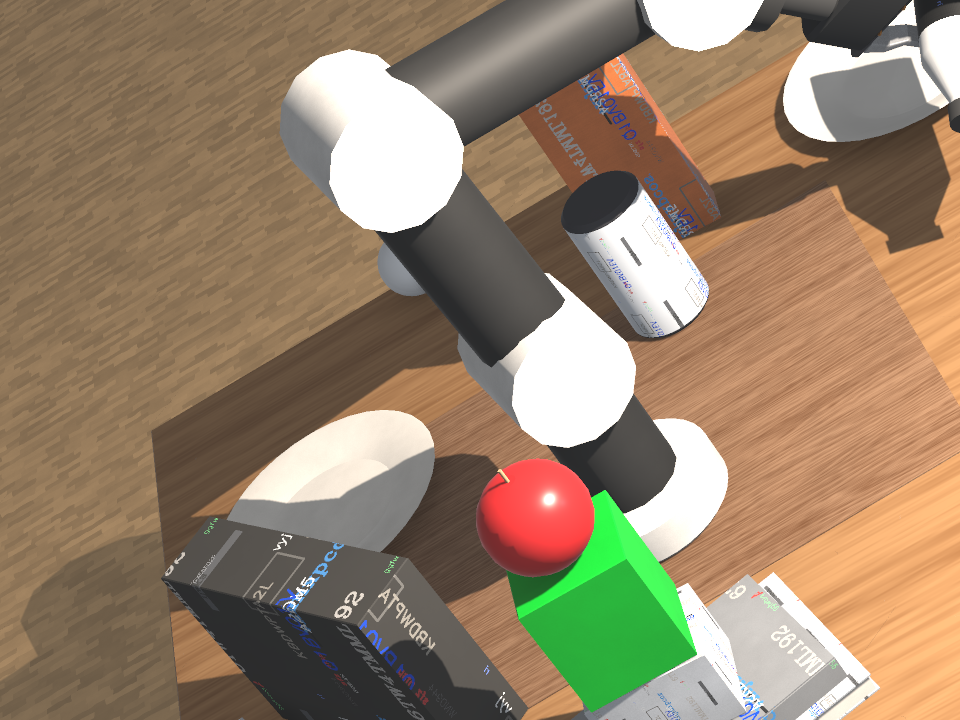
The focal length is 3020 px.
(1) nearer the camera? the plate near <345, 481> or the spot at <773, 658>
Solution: The spot at <773, 658>
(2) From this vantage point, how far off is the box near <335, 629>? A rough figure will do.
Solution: 2.0 metres
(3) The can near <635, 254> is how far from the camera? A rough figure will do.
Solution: 2.2 metres
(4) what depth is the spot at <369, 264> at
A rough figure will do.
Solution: 4.0 metres
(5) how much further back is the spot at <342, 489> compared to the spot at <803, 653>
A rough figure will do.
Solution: 0.5 metres
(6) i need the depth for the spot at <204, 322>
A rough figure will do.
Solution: 4.1 metres
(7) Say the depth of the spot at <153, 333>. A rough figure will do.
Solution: 4.1 metres
